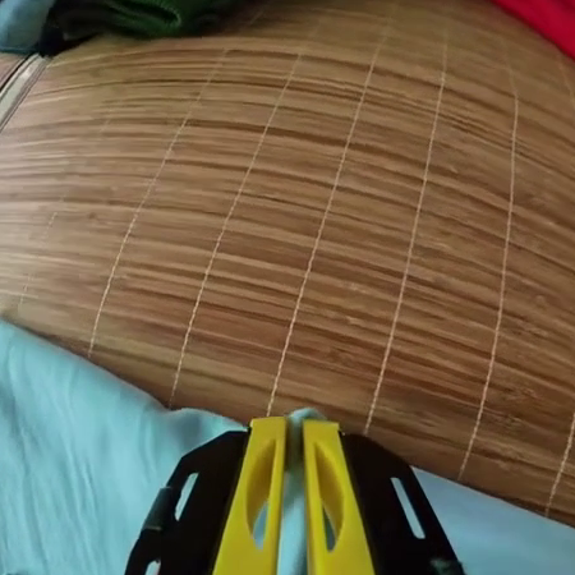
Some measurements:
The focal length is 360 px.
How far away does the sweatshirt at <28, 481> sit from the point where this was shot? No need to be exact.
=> 144 millimetres
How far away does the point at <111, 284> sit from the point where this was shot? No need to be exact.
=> 201 millimetres
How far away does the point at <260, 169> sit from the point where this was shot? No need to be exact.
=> 228 millimetres
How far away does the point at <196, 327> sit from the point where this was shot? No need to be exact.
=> 191 millimetres
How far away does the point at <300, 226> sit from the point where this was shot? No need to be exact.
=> 212 millimetres
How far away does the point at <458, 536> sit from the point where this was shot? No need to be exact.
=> 137 millimetres
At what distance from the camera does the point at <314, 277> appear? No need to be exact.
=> 200 millimetres
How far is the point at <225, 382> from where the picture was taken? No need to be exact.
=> 182 millimetres
